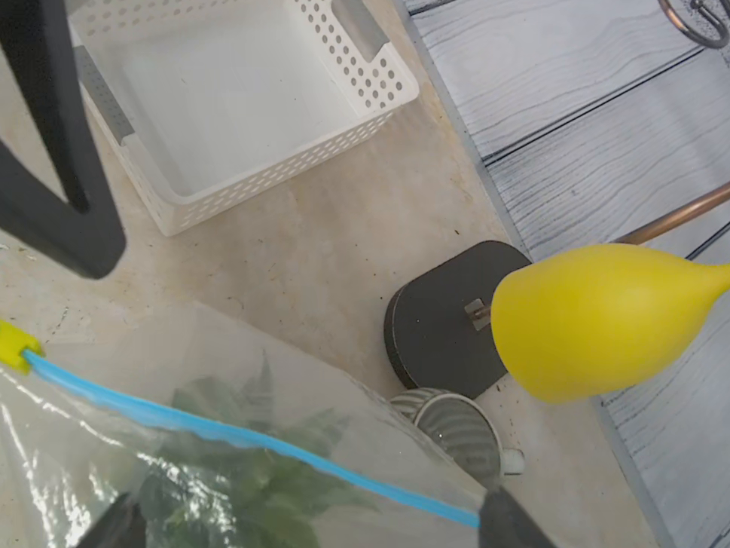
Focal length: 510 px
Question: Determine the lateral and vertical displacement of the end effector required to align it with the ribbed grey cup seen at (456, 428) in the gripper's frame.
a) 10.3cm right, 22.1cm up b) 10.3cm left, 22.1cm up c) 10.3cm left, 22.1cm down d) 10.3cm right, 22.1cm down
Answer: d

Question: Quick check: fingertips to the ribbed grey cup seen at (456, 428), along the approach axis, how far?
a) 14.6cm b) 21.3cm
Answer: b

